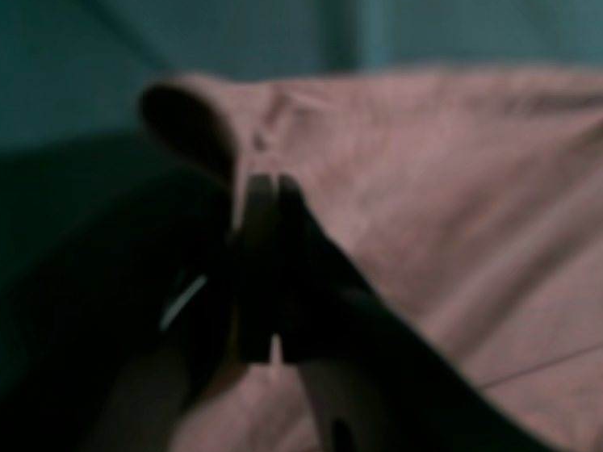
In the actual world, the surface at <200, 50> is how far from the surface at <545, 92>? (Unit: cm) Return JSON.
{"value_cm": 16.5}
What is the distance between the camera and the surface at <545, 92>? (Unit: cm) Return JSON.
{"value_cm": 22.1}
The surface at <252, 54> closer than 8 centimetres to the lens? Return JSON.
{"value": false}
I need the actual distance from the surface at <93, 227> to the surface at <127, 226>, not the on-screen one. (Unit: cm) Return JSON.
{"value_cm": 1.1}
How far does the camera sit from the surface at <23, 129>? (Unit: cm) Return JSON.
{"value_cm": 12.4}
